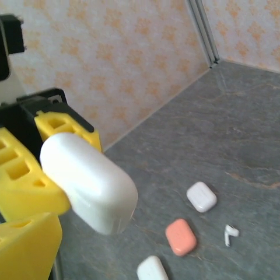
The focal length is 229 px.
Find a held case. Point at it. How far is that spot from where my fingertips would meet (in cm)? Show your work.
Where the fingertips would meet: at (174, 223), depth ≈ 9.3 cm
Held case: at (89, 181), depth ≈ 10.8 cm
Ahead = object depth − fingertip depth = 10.8 − 9.3 = 1.5 cm
Right of the fingertips ≈ -4.0 cm
Down from the fingertips ≈ -1.5 cm
Straight-line distance = √(ahead² + right² + down²) = √(1.5² + (-4.0)² + (-1.5)²) = 4.5 cm
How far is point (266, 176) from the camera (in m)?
0.423
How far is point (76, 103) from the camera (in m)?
0.694
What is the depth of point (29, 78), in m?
0.606
